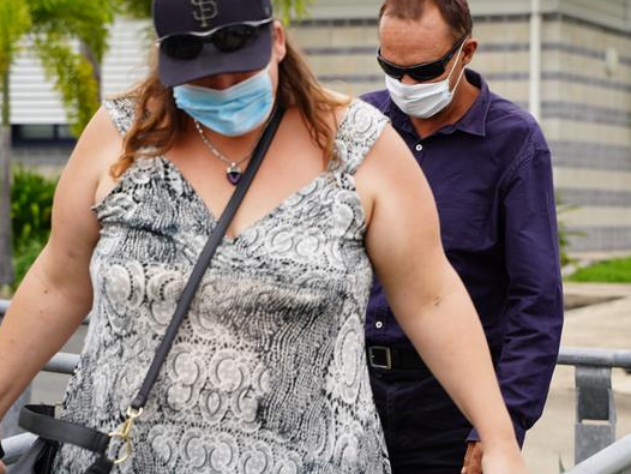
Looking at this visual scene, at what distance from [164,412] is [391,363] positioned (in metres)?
1.05

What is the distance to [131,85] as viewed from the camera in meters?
2.39

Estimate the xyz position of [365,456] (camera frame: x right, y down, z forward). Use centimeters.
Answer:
(9, 39, 227)

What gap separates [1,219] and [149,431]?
45.0 ft

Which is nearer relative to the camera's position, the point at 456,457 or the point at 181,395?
the point at 181,395

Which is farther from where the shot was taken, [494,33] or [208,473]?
[494,33]

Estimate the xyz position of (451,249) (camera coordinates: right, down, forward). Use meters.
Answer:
(0.33, 0.03, 3.11)

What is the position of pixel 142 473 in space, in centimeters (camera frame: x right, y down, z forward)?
(-30, 41, 222)

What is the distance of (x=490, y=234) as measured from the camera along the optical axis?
3116mm

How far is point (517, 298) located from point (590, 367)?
0.53 m

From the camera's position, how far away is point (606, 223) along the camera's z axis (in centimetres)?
1980

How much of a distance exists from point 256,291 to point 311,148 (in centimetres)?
30

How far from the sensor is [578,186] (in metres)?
19.1

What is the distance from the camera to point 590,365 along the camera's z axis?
135 inches

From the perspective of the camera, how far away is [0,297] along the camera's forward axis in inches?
569

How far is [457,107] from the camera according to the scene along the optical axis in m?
3.21

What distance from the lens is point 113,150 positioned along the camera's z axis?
2.30 meters

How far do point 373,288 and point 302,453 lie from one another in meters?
1.03

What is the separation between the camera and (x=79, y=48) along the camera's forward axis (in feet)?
62.4

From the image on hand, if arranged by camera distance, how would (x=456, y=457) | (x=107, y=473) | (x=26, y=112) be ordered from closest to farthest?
(x=107, y=473) < (x=456, y=457) < (x=26, y=112)

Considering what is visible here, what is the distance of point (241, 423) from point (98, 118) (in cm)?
61

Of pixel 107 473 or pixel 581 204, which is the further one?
pixel 581 204

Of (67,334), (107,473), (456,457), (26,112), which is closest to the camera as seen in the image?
(107,473)
